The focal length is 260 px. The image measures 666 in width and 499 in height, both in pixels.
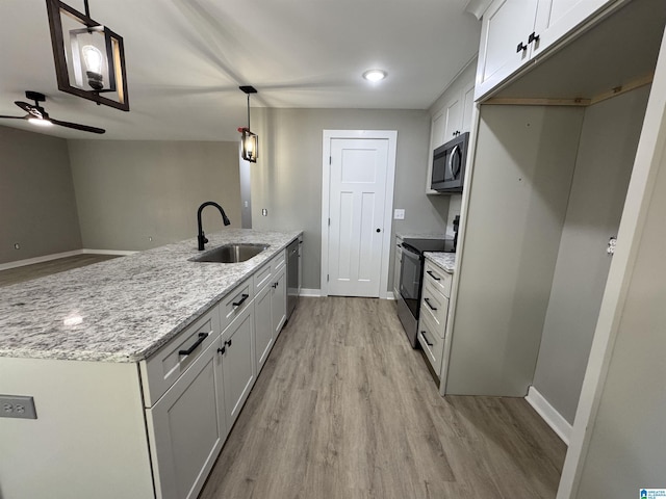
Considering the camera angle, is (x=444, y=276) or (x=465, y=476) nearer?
(x=465, y=476)

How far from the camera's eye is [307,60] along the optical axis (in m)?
2.18

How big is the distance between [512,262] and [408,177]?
1.99 meters

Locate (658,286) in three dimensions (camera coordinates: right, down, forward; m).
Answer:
(0.82, 0.09, 0.65)

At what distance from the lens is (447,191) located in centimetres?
268

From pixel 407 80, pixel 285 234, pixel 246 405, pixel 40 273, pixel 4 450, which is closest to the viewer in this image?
pixel 4 450

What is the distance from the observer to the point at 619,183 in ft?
4.30

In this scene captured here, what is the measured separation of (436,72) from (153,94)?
3108 millimetres

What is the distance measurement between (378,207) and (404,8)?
2.11 m

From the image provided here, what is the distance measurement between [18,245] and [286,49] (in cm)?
653

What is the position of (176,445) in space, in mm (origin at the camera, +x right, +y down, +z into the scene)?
(-590, 739, 971)

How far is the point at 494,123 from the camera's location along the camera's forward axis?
1.56 meters

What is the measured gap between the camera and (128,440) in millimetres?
844

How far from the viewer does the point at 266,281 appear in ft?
6.69

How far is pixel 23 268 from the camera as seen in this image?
15.9 feet

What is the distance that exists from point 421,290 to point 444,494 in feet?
4.46

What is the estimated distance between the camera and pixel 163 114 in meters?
3.85

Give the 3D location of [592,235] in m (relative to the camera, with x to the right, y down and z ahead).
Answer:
(1.47, -0.08, 1.46)

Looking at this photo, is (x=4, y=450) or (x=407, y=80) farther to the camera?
(x=407, y=80)

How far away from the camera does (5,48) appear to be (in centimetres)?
208

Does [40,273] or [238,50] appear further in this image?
[40,273]

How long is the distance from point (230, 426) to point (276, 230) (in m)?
2.51

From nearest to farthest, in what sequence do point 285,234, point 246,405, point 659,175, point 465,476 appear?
point 659,175
point 465,476
point 246,405
point 285,234
